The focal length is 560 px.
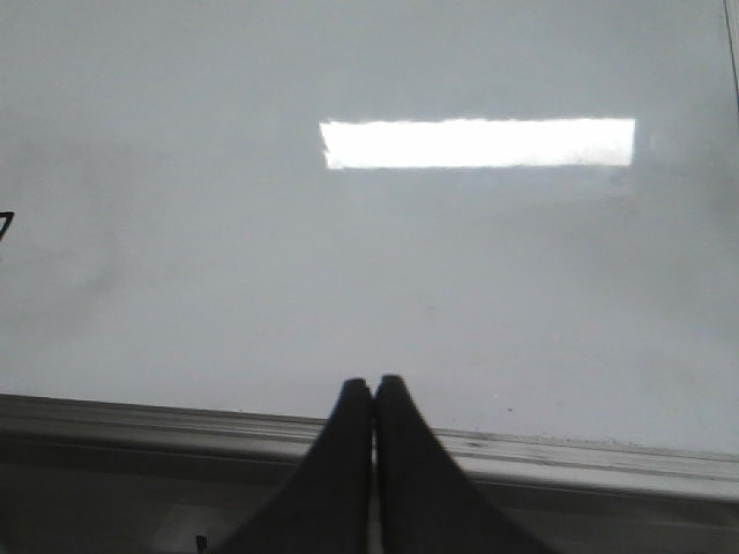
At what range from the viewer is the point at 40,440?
0.892ft

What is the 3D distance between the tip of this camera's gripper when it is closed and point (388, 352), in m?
0.154

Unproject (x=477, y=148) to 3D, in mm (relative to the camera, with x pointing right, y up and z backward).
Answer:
(54, 61, -297)

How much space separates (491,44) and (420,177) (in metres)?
0.086

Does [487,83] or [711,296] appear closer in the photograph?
[711,296]

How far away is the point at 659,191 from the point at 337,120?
16.9 centimetres

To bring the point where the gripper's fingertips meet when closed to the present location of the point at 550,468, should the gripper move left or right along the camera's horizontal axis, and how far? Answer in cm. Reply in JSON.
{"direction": "right", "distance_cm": 7.6}

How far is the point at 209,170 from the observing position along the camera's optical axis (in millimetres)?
307

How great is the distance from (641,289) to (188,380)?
0.726ft

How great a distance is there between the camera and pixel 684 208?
27.9cm

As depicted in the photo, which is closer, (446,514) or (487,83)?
(446,514)

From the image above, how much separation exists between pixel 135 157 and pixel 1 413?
0.476 feet

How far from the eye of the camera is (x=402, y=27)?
0.320m

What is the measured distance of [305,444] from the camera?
0.848 ft

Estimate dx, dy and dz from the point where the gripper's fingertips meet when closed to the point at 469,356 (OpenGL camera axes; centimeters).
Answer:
(4.4, -1.1, -15.0)

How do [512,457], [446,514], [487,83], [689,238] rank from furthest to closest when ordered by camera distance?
1. [487,83]
2. [689,238]
3. [512,457]
4. [446,514]

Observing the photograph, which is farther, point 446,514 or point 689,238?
point 689,238

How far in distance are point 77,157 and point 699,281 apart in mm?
328

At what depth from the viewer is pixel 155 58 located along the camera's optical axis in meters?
0.329

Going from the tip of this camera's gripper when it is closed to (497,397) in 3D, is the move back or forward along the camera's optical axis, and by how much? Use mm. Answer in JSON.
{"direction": "forward", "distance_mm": 144}

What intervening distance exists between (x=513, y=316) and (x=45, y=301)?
0.778 ft

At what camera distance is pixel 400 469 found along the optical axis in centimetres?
7.9

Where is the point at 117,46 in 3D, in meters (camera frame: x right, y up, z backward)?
(-0.150, 0.128, -0.333)

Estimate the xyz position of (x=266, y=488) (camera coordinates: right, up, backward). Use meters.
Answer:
(-0.053, -0.111, -0.281)

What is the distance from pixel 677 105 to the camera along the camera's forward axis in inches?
11.54

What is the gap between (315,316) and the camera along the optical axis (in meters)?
0.279

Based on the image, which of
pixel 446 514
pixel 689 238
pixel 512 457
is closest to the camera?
pixel 446 514
